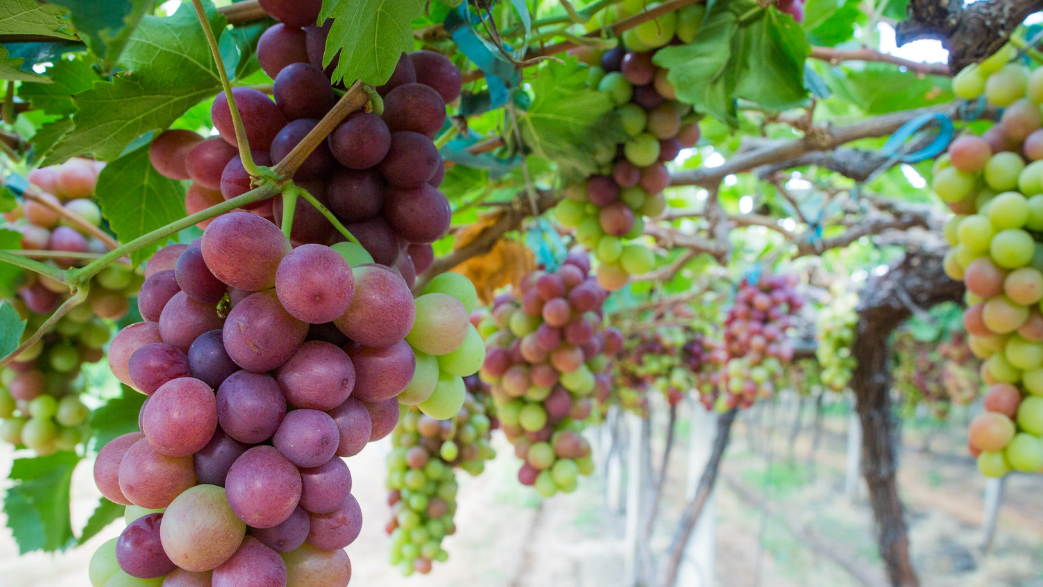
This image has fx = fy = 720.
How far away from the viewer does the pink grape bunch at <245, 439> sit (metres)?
From where the picture was taken, the pink grape bunch at <245, 439> is about 0.271m away.
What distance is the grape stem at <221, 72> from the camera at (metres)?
From the lens, the grape stem at <221, 72> is about 0.280m away.
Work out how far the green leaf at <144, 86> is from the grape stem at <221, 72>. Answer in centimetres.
Measured point to point, the green leaf at <144, 86> and the grape stem at <221, 72> are 9.6cm apart.
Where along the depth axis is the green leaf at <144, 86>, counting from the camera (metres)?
The green leaf at <144, 86> appears at a camera distance of 0.346m.
